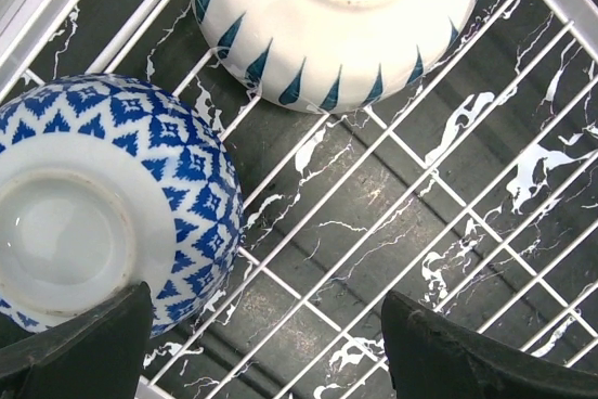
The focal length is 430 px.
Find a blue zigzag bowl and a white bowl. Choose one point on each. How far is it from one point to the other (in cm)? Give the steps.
Blue zigzag bowl: pixel (95, 185), depth ≈ 13.4 cm
White bowl: pixel (324, 44), depth ≈ 13.6 cm
Gap in the image plane ≈ 8.6 cm
Depth gap = 13.6 - 13.4 = 0.2 cm
Total distance = √(gap in the image plane² + depth gap²) = √(8.6² + 0.2²) = 8.6 cm
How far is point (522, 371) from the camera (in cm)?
7.5
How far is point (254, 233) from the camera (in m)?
0.242
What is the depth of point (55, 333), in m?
0.098
